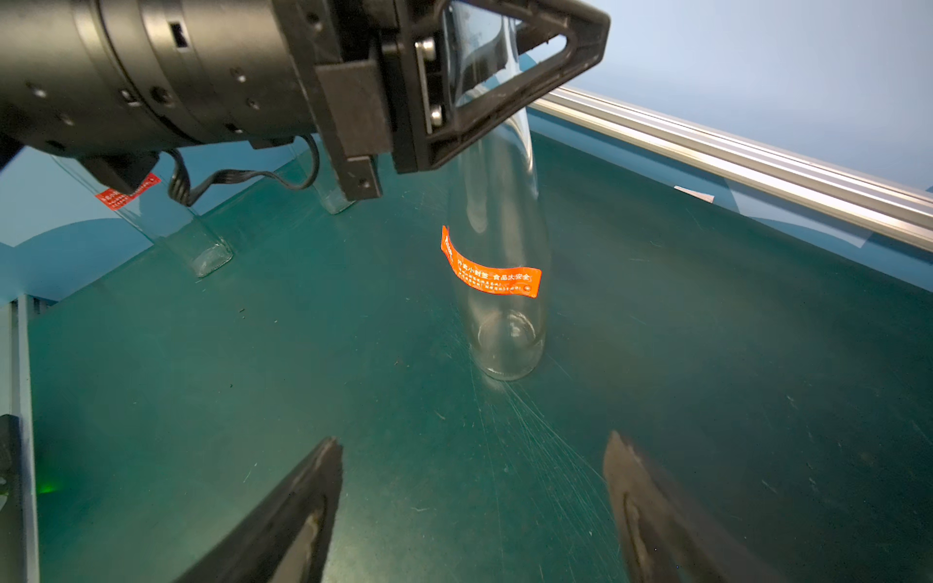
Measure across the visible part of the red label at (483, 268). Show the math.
True span ≈ 7.8 cm
Opposite edges: (442, 249), (537, 293)
Span in the image = √((537 − 442)² + (293 − 249)²) = 105 px
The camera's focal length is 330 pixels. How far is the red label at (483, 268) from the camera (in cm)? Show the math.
Depth = focal length × true span ÷ span in the image = 330 × 7.8 ÷ 105 = 24.5 cm
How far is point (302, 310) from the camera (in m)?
0.411
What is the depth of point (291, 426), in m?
0.328
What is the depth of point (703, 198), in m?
0.439
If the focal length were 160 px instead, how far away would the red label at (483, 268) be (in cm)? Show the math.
Depth = focal length × true span ÷ span in the image = 160 × 7.8 ÷ 105 = 11.9 cm
